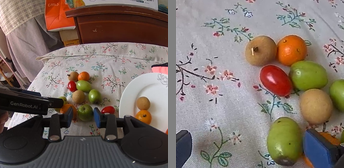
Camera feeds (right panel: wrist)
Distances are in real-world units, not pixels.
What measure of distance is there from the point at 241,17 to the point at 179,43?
0.250 ft

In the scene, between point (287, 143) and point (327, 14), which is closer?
point (287, 143)

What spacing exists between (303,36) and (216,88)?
0.381 ft

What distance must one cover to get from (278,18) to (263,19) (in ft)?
0.062

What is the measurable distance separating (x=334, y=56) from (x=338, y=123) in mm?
80

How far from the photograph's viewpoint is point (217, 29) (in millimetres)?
233

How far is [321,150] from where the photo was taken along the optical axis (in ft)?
0.390

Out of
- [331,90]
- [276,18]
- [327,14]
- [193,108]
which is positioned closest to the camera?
[193,108]

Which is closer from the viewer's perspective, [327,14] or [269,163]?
[269,163]

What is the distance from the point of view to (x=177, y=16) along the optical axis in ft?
0.774

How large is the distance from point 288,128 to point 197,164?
0.236 feet

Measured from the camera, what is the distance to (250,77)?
0.699 feet

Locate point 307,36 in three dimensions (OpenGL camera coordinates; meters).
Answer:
(0.054, 0.053, -0.258)

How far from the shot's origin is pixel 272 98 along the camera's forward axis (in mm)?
208

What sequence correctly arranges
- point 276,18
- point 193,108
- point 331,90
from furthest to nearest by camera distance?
point 276,18 → point 331,90 → point 193,108

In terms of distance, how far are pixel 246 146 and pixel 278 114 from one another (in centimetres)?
4.0

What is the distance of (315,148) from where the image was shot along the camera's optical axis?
128 mm

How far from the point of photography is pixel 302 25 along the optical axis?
26.5 centimetres

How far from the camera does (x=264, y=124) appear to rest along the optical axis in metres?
0.192

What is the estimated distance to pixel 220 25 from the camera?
23.9 centimetres

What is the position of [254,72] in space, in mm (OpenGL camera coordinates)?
(-4, 10, -217)

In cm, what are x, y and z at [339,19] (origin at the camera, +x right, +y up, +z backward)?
(10.5, 8.4, -29.3)
